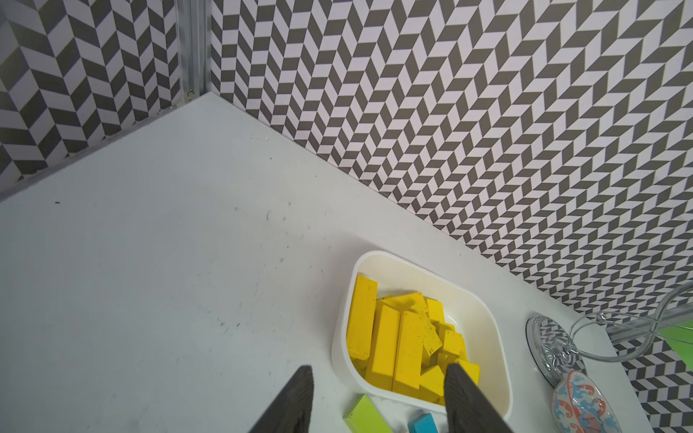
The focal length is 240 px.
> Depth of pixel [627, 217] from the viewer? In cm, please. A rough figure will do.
48
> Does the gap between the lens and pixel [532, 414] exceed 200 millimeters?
yep
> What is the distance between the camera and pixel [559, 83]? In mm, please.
362
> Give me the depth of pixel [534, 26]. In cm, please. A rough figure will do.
33
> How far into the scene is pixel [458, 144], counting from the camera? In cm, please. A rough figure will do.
44
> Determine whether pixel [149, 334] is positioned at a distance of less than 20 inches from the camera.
yep
